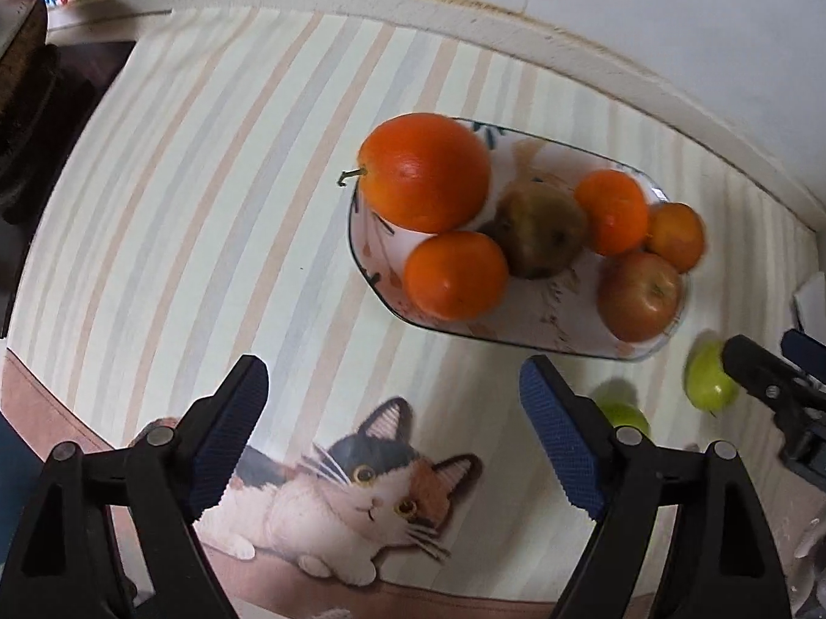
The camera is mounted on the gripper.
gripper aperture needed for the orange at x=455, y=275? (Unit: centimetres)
6.2cm
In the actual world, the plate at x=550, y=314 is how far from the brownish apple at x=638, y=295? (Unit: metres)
0.069m
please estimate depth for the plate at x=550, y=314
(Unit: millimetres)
249mm
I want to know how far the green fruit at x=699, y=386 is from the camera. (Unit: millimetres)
213mm
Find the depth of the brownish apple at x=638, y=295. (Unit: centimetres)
19.8cm
